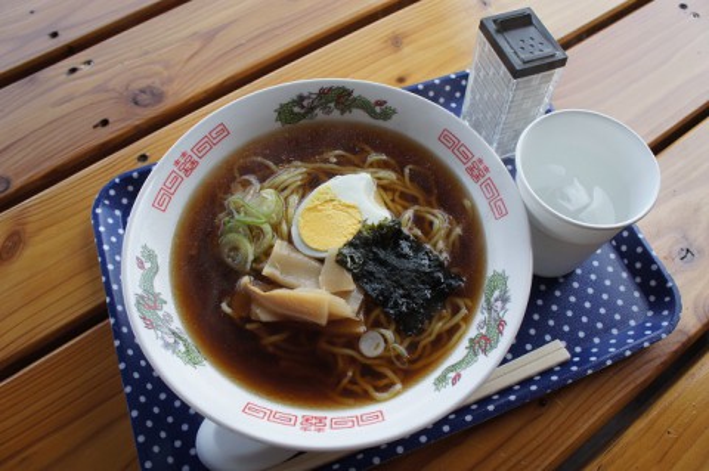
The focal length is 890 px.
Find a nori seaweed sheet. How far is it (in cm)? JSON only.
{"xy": [399, 273], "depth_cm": 46.7}
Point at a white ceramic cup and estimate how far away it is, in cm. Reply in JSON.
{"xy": [581, 185], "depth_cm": 48.8}
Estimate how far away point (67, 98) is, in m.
0.536
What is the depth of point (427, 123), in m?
0.487
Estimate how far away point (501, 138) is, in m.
0.508
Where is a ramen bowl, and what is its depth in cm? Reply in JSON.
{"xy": [284, 414], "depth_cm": 41.2}
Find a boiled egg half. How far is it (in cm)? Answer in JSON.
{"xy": [336, 213], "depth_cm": 48.3}
